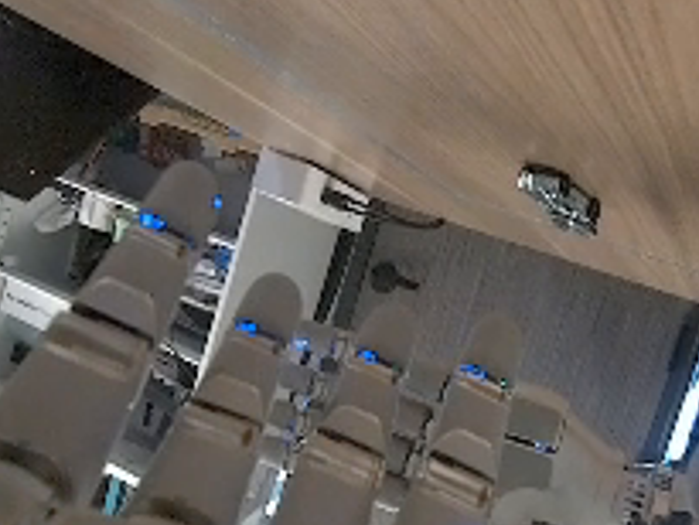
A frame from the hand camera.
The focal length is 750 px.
the spot at (11, 141) depth estimate ... 76.3 cm.
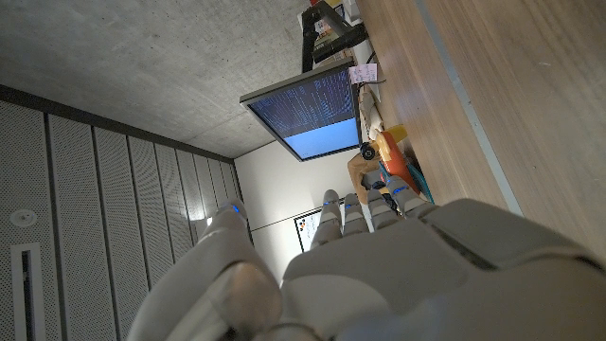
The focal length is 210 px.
the spot at (132, 34) depth estimate ... 100.0 cm.
